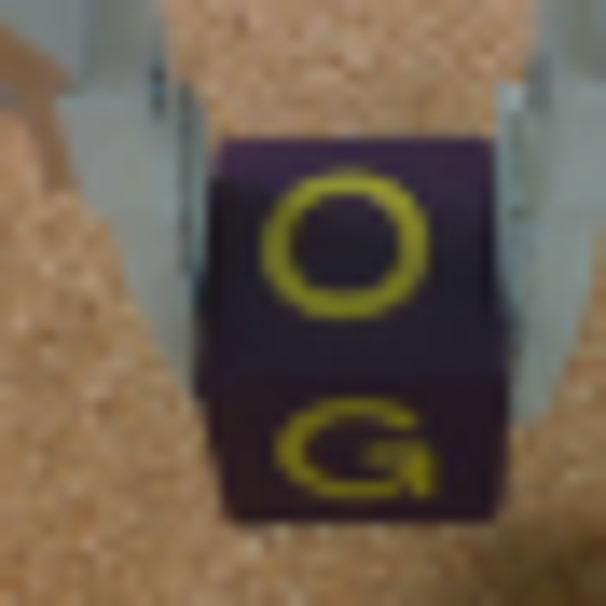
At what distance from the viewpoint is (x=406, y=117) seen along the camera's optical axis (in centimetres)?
30.0

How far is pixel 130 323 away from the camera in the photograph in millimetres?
279

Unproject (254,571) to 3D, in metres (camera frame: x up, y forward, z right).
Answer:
(-0.044, 0.239, -0.008)

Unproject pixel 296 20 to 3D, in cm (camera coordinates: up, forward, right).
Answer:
(6.3, 32.7, -0.1)

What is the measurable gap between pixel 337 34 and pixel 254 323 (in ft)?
0.485

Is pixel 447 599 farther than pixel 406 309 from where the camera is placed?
Yes

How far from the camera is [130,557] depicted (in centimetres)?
24.4

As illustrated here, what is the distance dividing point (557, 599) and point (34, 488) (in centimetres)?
9.4

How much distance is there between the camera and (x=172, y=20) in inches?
13.20

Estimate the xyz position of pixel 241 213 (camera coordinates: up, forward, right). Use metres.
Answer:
(0.012, 0.195, -0.008)

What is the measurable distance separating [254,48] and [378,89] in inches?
1.31

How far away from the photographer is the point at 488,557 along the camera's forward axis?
0.231 meters

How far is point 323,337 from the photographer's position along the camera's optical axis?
0.613ft

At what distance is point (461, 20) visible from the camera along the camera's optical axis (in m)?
0.316

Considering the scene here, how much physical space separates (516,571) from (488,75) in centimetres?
11.8

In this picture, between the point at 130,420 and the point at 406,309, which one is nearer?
the point at 406,309

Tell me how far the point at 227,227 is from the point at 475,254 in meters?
0.033

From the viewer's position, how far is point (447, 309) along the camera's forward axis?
0.615 feet

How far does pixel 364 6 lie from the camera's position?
1.070ft

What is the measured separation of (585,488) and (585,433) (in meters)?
0.011
